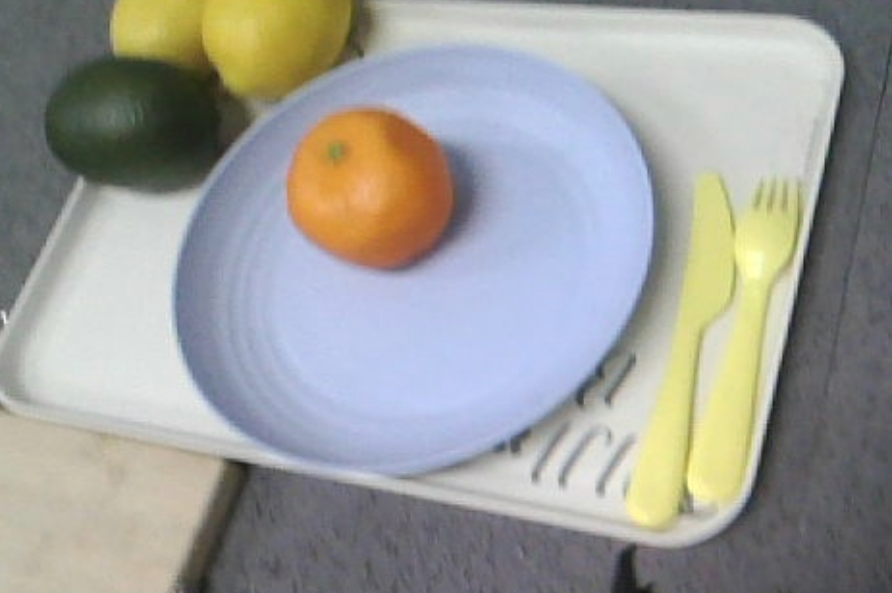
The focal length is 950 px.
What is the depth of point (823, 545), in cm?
36.7
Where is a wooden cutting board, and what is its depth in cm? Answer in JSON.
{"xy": [91, 520], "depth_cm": 41.5}
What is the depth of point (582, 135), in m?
0.452
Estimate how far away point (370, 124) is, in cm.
40.3
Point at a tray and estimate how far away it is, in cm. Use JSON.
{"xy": [731, 93], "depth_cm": 44.6}
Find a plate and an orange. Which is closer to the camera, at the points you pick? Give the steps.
Plate: at (345, 366), depth ~ 43.5 cm
Orange: at (370, 189), depth ~ 39.5 cm
Depths: 39.5 < 43.5
Answer: orange
